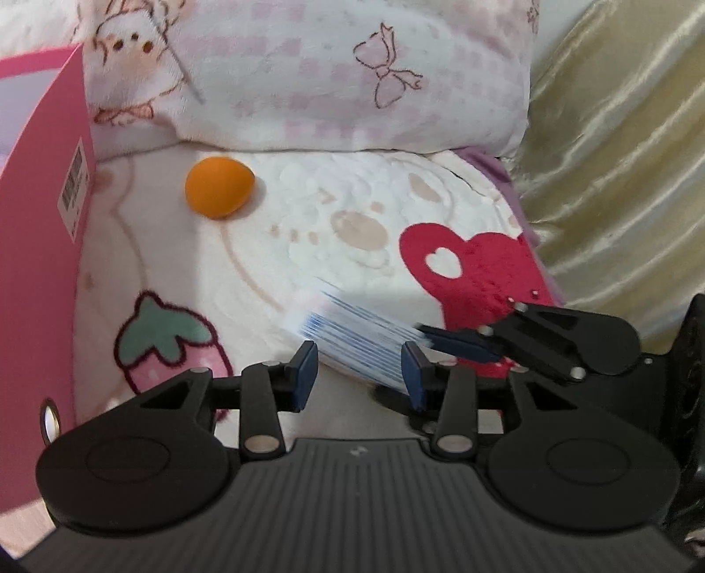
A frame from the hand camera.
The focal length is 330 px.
Q1. Give the depth of pixel 418,280 relative to the camera. Use mm. Format: JSON
A1. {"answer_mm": 255}

Q2. closer one? pixel 142,254 / pixel 257,182
Format: JSON
A2. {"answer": "pixel 142,254"}

Q3. How far is pixel 230,144 from me, looking through this camera? Use mm. Format: JSON
A3. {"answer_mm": 228}

Q4. Which of pixel 466,173 and pixel 322,222 is the camera farther from? Format: JSON
A4. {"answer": "pixel 466,173"}

Q5. Please report the distance between the lens and pixel 551,290. Use mm. Format: JSON
A5. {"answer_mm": 332}

Q6. Let me check the distance from pixel 551,290 to pixel 322,222. Use mm. Format: JSON
A6. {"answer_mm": 272}

